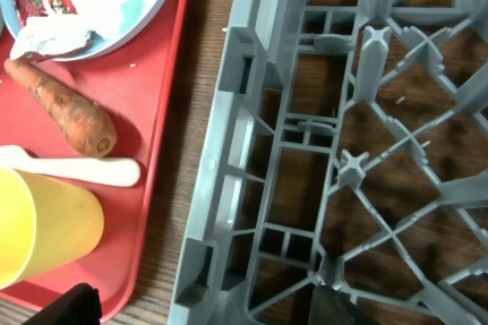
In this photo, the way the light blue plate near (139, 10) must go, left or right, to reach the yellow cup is left.
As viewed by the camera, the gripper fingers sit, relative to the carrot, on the right.
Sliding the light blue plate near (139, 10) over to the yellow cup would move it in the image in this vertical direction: down.
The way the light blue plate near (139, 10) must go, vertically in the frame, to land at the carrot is down.
